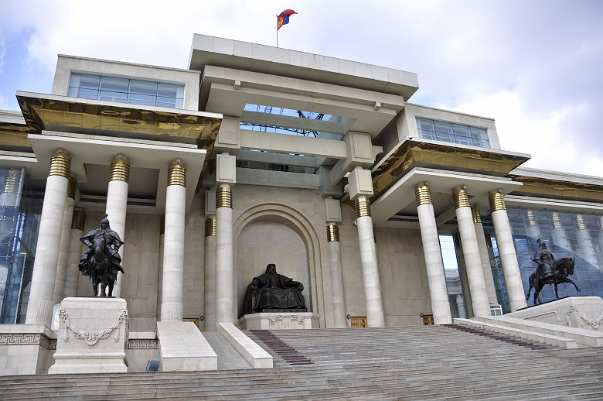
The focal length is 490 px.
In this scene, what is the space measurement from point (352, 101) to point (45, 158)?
11.2 metres

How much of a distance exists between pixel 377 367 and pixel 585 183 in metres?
19.4

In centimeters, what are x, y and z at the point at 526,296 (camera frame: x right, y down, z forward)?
(880, 376, 1912)

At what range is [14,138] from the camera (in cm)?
1675

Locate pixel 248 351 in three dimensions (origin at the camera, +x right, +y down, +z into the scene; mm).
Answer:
(-1084, 3094, 10031)

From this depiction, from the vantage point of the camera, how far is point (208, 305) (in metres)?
18.8

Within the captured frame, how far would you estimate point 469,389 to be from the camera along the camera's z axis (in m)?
8.65

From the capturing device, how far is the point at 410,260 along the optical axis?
2438 cm

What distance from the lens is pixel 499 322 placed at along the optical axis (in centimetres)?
1527

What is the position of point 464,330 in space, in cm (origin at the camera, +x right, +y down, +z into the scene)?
(495, 396, 1491)

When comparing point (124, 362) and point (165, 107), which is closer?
point (124, 362)

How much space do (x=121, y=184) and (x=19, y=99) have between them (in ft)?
12.3

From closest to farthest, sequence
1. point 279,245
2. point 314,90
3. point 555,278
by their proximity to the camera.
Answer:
point 555,278 → point 314,90 → point 279,245

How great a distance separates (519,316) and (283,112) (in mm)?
13181

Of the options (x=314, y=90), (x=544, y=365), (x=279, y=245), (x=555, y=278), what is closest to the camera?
(x=544, y=365)

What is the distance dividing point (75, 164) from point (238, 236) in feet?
24.6

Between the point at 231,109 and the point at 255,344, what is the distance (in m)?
10.5

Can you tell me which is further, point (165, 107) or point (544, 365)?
point (165, 107)

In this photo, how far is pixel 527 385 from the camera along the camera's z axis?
9039mm

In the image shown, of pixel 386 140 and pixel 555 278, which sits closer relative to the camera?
pixel 555 278

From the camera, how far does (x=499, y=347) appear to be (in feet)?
39.9

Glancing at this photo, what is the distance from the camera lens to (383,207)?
21.9m

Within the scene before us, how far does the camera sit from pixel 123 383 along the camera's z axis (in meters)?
7.91
